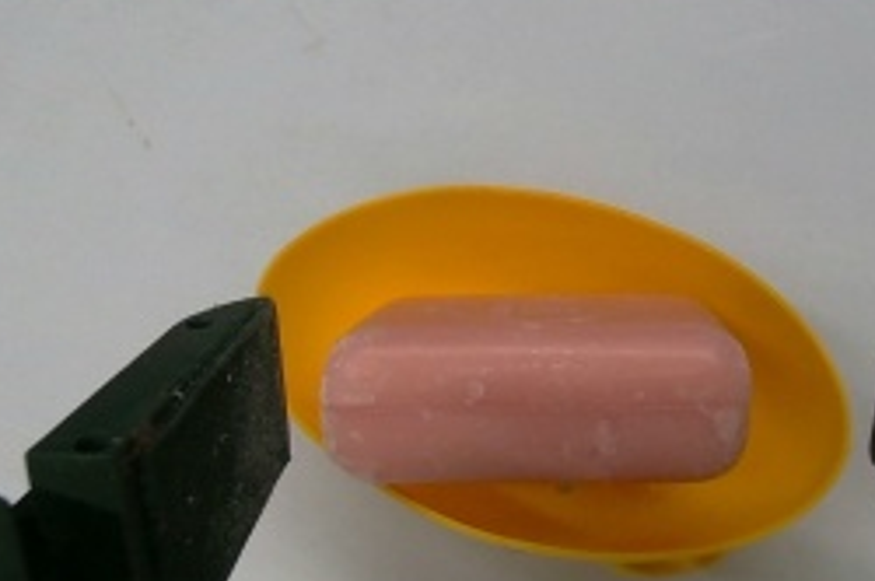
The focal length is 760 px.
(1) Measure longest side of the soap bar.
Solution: 75 mm
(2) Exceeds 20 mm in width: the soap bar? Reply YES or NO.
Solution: YES
